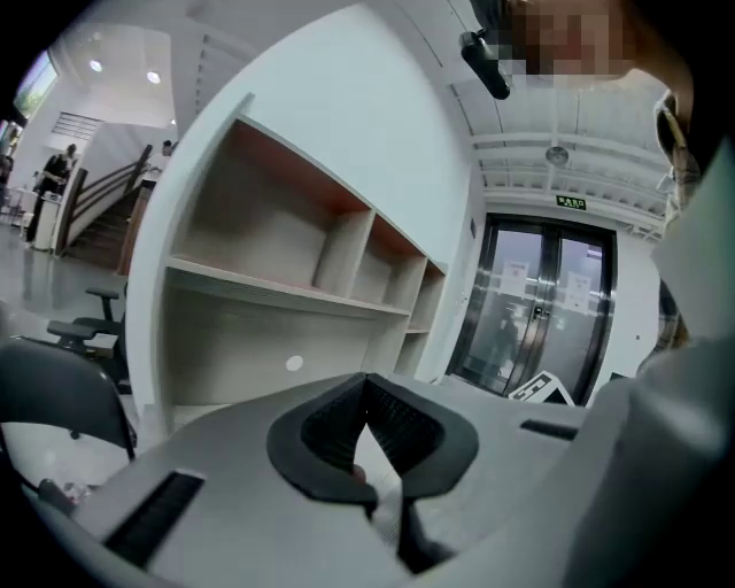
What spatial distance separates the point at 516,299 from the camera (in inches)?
73.48

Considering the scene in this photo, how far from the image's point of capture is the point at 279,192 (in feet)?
1.08

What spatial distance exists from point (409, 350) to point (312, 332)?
20.97 inches

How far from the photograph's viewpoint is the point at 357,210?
38.6 cm

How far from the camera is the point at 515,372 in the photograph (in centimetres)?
172.8

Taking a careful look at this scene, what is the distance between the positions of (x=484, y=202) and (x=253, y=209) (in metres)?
2.69

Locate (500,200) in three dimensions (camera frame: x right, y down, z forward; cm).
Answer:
(180.0, -123.5, 182.6)

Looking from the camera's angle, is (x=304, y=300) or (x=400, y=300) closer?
(x=304, y=300)

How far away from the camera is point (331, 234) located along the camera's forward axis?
1.447 feet

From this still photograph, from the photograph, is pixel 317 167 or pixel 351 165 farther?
pixel 351 165

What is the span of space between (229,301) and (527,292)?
2826 mm

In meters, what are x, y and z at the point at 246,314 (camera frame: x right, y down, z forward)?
(-0.265, 0.049, 0.336)

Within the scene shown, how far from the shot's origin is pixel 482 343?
6.683 ft

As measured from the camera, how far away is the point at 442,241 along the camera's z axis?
3.327 ft

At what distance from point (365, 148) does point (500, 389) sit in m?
2.85

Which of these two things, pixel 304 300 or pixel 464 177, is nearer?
pixel 304 300

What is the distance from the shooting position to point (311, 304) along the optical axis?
0.44 meters

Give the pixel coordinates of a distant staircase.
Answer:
[103,214]
